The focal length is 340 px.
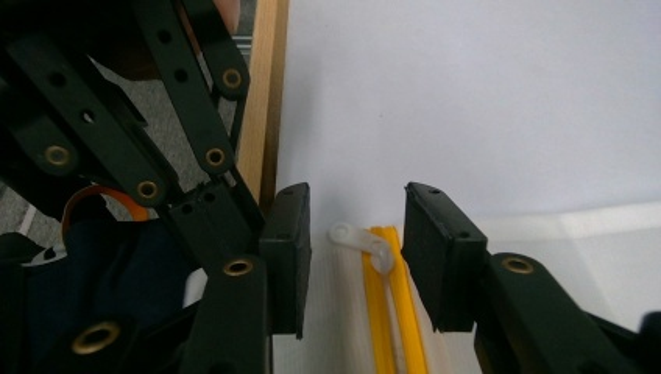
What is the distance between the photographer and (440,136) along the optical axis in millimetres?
155

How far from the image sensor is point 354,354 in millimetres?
112

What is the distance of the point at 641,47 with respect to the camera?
0.184m

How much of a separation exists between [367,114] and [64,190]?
0.904 ft

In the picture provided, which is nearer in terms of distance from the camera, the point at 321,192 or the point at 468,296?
the point at 468,296

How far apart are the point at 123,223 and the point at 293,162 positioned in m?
0.141

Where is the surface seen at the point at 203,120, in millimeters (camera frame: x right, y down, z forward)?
(-36, -19, 95)

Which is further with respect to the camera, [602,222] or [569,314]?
[602,222]

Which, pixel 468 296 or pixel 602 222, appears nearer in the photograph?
pixel 468 296

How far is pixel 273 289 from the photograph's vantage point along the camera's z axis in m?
0.067

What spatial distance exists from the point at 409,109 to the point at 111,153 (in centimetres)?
12.3

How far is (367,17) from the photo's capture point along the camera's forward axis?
0.189m

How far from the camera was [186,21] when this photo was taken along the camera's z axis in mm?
91

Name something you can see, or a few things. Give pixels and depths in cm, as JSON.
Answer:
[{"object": "white slider", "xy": [359, 240], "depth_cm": 12.5}]

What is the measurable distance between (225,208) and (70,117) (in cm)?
4.5

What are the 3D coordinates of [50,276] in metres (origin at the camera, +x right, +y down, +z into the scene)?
(-0.164, 0.053, 0.198)

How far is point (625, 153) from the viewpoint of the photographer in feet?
0.500

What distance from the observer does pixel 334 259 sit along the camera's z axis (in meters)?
0.126
